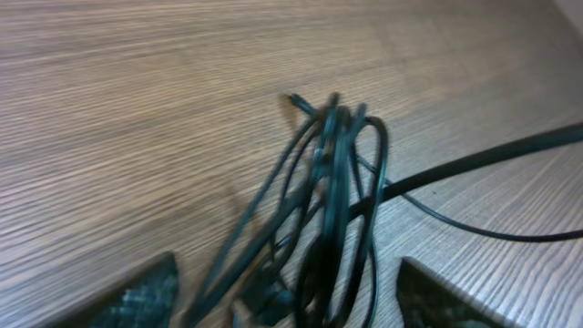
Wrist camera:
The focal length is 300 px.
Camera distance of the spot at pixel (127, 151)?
approximately 0.159m

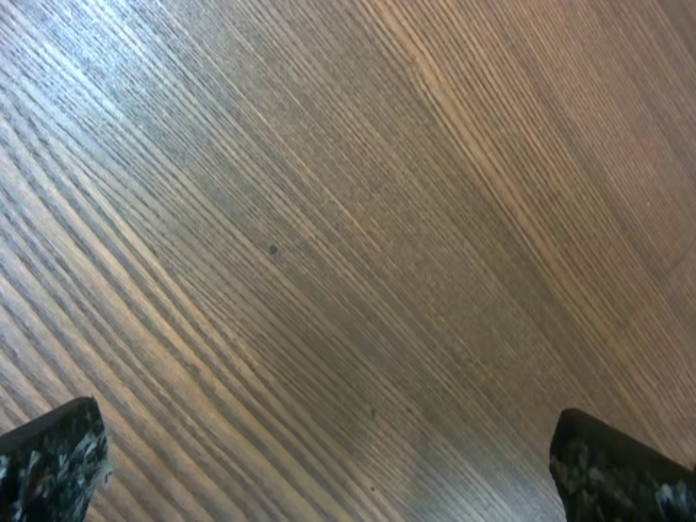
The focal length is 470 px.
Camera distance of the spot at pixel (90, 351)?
approximately 0.157m

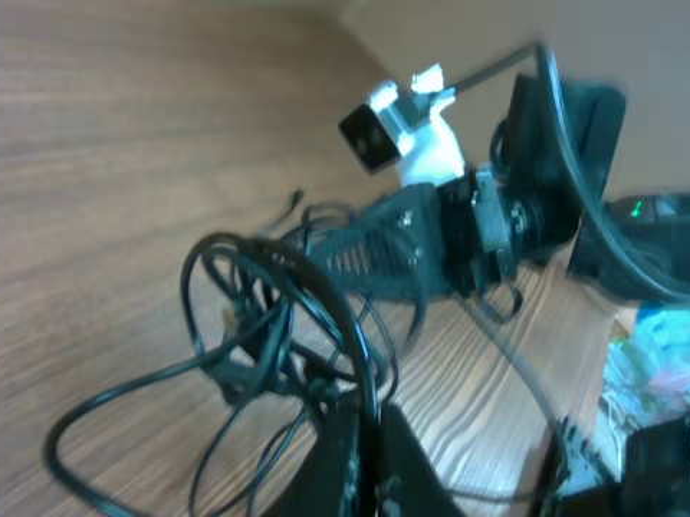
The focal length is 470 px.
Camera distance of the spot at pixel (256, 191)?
approximately 0.483m

